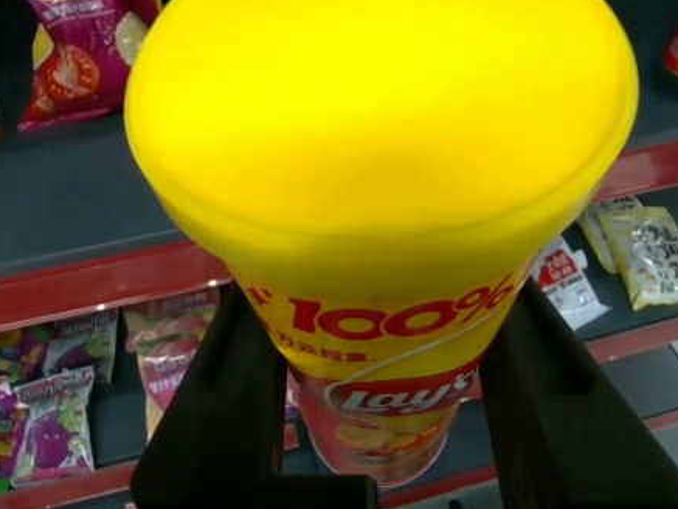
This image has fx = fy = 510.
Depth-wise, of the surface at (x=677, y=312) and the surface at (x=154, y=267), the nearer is the surface at (x=154, y=267).
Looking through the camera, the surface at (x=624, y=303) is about 0.793 m away.
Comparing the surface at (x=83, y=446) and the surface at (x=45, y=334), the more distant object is the surface at (x=45, y=334).
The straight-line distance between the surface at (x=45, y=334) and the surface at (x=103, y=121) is 0.468 m.
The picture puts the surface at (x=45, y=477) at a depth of 0.639 m.
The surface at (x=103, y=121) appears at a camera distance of 0.454 m.
